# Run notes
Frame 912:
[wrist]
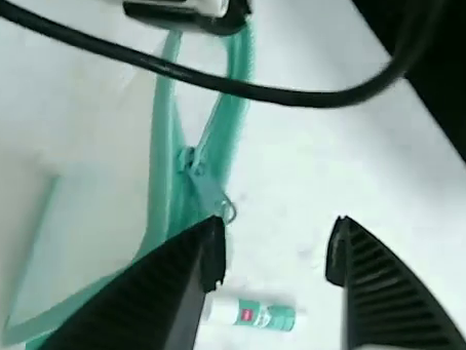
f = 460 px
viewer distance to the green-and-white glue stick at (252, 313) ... 35.1cm.
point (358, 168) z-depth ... 44.9cm.
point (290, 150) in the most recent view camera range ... 42.6cm.
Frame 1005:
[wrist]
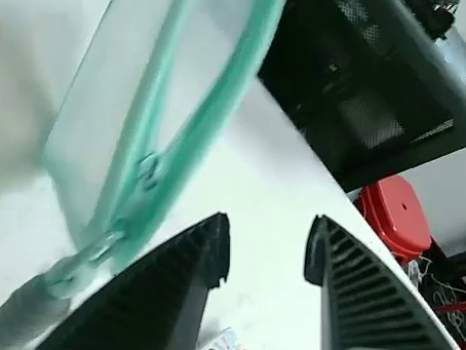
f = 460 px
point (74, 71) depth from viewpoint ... 36.7cm.
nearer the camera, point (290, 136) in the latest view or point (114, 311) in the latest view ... Point (114, 311) in the latest view.
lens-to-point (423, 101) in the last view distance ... 52.2cm.
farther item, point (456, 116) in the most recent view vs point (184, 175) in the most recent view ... Point (456, 116) in the most recent view.
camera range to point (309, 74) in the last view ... 60.1cm.
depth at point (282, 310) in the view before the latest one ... 35.9cm.
